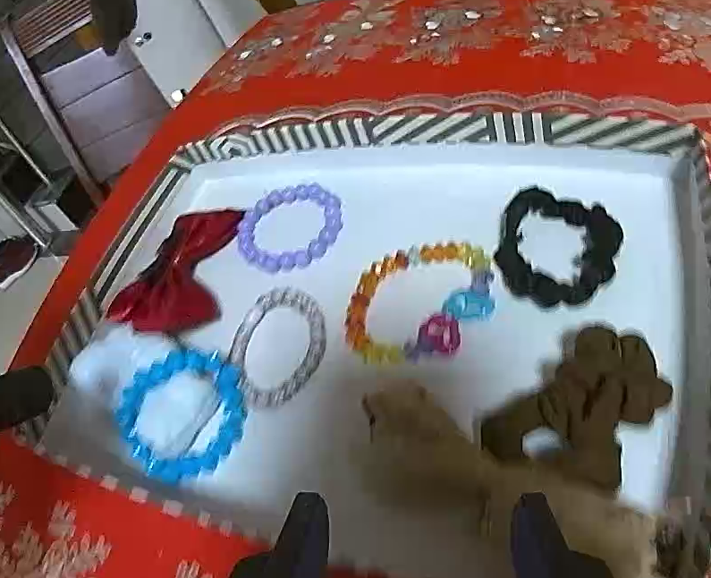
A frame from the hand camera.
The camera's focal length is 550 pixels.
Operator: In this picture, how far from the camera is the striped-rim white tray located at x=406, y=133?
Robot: 29.9 cm.
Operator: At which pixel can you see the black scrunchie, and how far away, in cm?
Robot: x=558, y=259, 24.4 cm
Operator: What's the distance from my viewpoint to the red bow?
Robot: 29.1 cm.
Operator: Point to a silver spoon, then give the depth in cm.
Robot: Not in frame.
